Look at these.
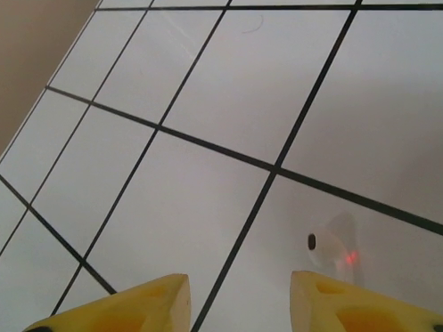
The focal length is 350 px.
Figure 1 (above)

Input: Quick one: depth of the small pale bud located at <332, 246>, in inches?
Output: It's roughly 5.7 inches from the lens.
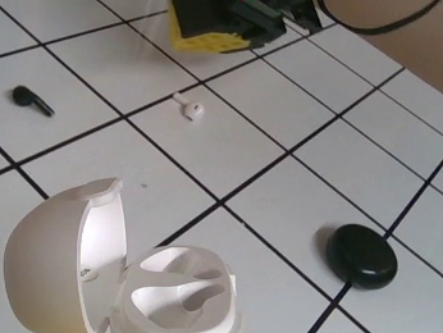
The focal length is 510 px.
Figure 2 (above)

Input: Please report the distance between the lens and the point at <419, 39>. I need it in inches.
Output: About 27.1 inches.
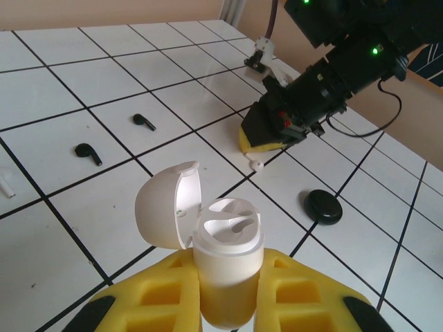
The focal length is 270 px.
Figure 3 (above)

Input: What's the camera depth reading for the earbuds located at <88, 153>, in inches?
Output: About 11.6 inches.
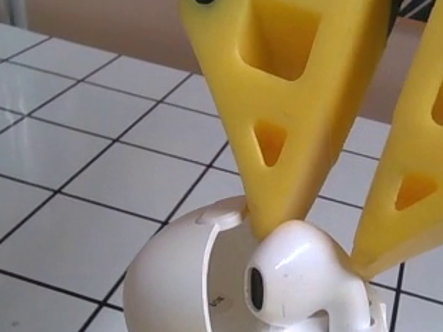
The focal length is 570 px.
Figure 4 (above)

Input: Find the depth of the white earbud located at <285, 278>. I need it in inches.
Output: Approximately 3.0 inches.
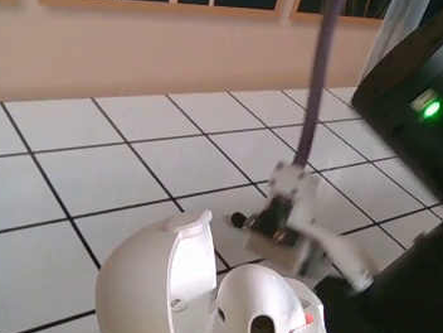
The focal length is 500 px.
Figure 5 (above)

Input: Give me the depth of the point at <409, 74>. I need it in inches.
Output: About 7.0 inches.
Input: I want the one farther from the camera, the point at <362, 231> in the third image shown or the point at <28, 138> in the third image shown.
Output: I think the point at <362, 231> in the third image shown.
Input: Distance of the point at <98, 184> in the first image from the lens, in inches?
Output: Around 10.0 inches.
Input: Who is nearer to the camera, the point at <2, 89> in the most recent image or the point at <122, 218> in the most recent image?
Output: The point at <122, 218> in the most recent image is closest.
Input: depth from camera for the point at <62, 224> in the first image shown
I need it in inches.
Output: Roughly 10.2 inches.
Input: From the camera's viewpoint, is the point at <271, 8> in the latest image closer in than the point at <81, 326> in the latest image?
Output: no
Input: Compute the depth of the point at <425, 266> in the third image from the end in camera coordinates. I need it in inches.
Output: Somewhere near 13.8 inches.
